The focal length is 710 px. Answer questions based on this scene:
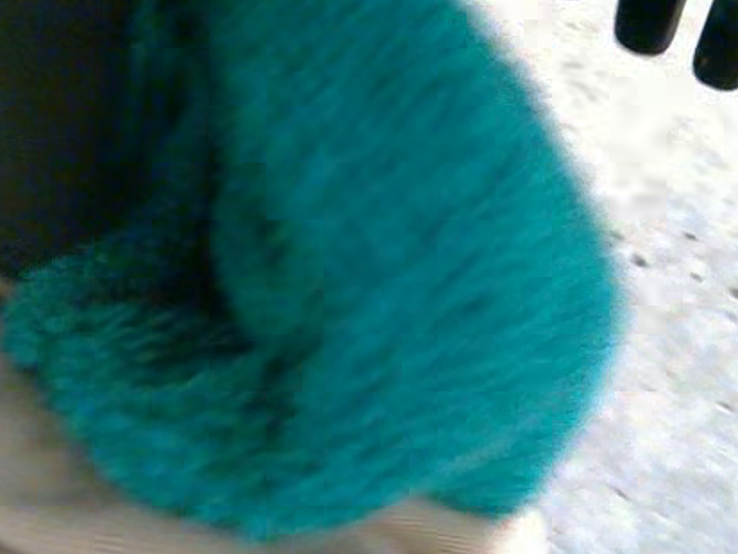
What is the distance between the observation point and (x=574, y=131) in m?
0.508

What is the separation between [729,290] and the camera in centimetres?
48.7

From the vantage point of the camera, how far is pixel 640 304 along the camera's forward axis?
501 millimetres

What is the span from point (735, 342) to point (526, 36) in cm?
27.2

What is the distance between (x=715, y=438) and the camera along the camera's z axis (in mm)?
492

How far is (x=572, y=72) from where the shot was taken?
1.662ft

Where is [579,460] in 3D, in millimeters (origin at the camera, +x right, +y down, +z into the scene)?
(155, 135, 513)

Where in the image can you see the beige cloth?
[27, 535]

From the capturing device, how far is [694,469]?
1.626ft

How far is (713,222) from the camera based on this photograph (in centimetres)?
48.8

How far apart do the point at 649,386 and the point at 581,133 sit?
19.3 cm

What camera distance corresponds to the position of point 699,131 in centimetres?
48.8

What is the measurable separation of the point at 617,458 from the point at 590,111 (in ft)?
0.840

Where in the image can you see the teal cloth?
(386, 233)

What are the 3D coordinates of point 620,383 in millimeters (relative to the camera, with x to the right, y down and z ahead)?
(185, 78, 506)
